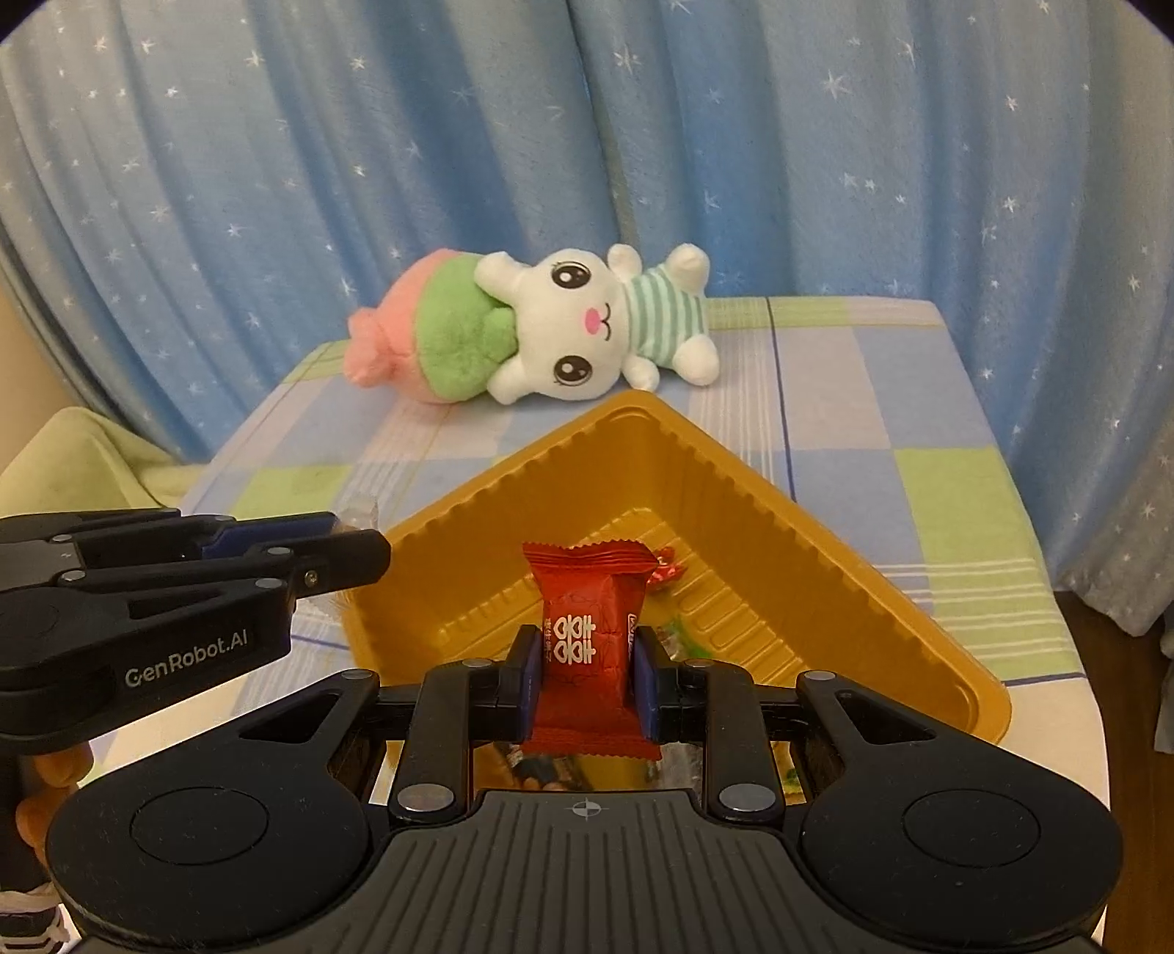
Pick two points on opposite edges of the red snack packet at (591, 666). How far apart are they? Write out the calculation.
Actual size ~ 5.5 cm
Endpoints: (591, 754), (592, 545)
Size in pixels = sqrt((592 - 591)**2 + (754 - 545)**2) = 209 px
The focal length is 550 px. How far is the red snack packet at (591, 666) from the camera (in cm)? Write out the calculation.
Depth = focal length * actual size / size in pixels = 550 * 5.5 / 209 = 14.5 cm
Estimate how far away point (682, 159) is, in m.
0.491
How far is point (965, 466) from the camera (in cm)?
30.5
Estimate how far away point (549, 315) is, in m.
0.394
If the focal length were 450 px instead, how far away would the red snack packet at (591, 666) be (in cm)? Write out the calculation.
Depth = focal length * actual size / size in pixels = 450 * 5.5 / 209 = 11.8 cm
